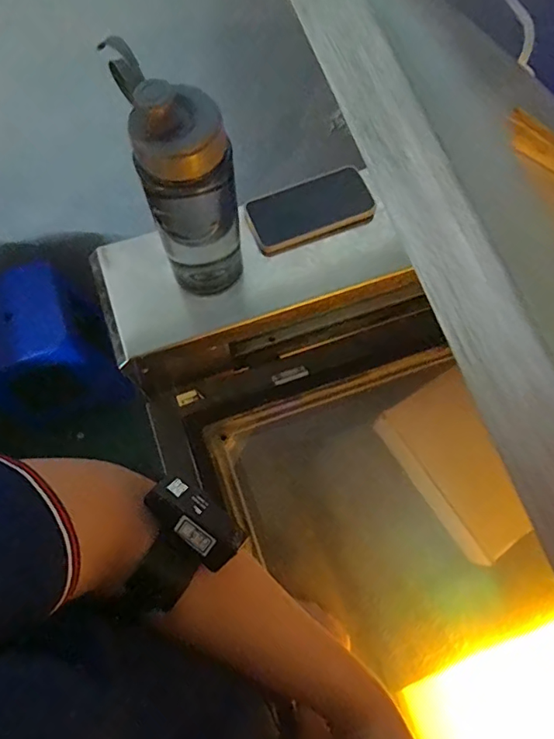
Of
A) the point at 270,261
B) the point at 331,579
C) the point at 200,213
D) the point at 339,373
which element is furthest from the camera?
the point at 331,579

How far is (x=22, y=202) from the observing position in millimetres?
1303

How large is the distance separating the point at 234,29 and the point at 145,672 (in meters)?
1.21

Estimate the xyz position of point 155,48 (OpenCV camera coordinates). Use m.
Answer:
(-0.271, -0.716, 1.099)

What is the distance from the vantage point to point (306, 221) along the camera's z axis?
638 millimetres

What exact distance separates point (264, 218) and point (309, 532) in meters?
0.59

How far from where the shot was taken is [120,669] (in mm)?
335

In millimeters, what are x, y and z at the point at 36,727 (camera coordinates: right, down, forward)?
(-149, 222, 306)

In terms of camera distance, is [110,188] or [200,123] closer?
[200,123]

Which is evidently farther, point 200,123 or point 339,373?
point 339,373

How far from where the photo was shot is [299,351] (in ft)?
2.42

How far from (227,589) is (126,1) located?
1.10m

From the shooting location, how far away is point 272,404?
2.324 ft

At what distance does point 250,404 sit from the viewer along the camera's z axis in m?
0.71

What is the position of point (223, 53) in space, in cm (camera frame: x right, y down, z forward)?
(-12.2, -71.6, 111.5)

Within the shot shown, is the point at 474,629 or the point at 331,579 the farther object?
the point at 331,579

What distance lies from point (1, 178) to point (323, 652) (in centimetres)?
132.3

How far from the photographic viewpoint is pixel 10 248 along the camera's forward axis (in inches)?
54.84

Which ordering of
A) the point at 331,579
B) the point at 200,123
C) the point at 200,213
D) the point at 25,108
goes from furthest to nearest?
the point at 25,108
the point at 331,579
the point at 200,213
the point at 200,123

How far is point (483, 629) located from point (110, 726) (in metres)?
0.64

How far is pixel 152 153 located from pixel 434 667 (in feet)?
2.71

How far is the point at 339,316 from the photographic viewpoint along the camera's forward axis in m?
0.73

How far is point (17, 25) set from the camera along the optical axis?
3.147 feet
